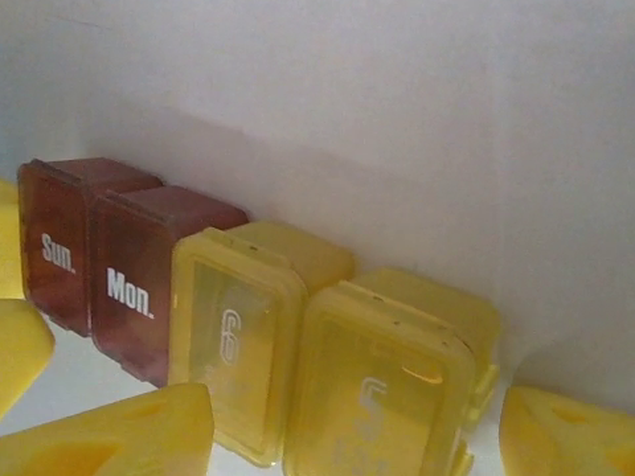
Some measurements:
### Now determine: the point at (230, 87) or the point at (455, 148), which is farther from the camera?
point at (230, 87)

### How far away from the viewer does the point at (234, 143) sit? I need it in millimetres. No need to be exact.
118

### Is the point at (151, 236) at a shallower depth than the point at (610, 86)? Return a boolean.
false

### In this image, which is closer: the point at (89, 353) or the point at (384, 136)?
point at (384, 136)

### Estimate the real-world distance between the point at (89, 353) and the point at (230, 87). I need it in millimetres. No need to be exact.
110

